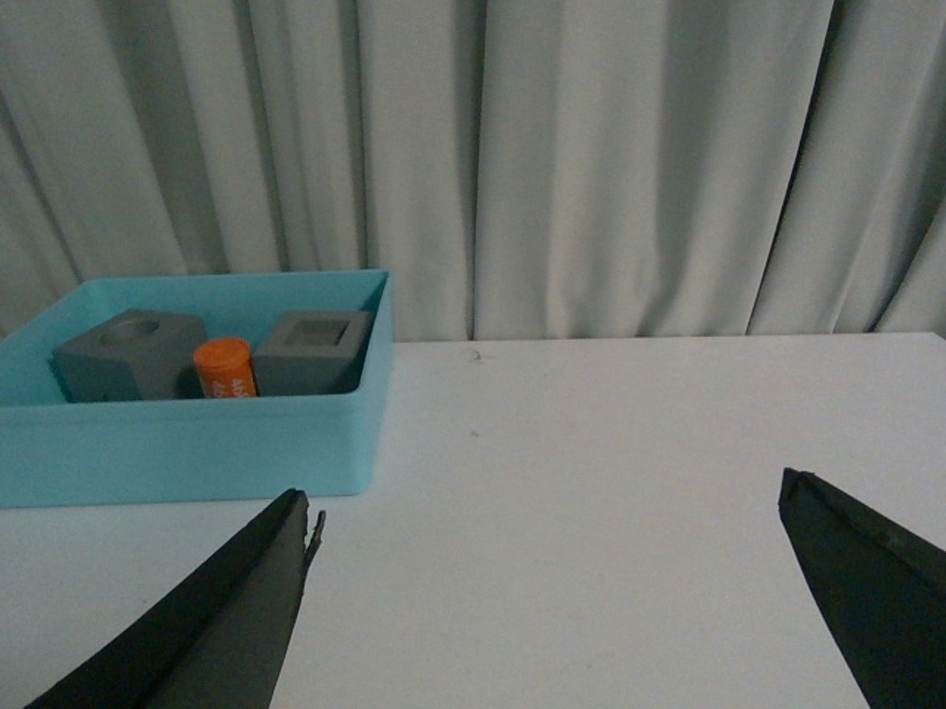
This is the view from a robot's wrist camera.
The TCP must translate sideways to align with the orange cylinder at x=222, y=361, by 22 cm to the left.
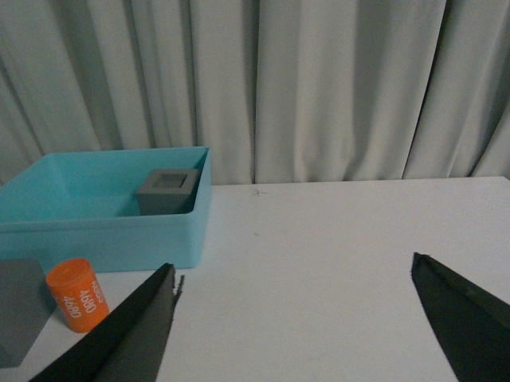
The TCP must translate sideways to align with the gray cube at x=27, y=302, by 27 cm to the left.
